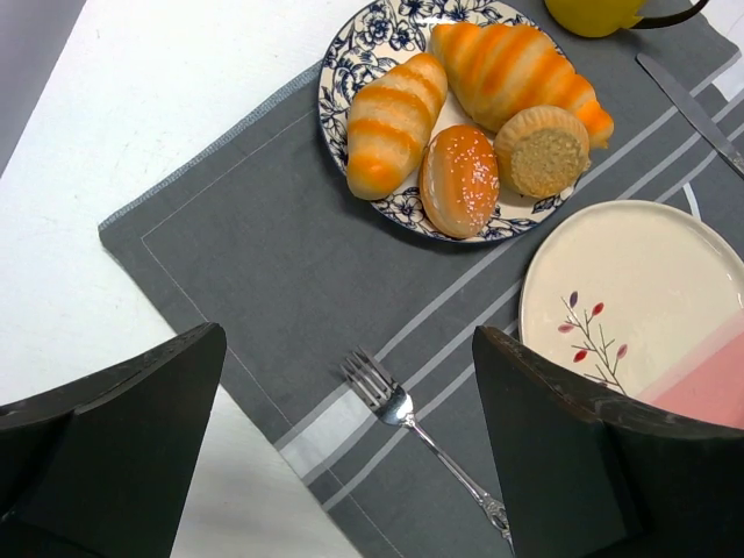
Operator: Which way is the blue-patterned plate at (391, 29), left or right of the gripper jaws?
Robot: right
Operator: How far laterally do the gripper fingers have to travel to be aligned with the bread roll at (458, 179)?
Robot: 6.7cm right
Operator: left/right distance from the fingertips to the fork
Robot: 1.0cm right
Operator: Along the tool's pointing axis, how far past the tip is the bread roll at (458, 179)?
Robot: 16.4cm
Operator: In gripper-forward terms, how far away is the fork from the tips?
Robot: 6.7cm
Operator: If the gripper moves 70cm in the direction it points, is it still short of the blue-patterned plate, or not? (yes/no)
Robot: no
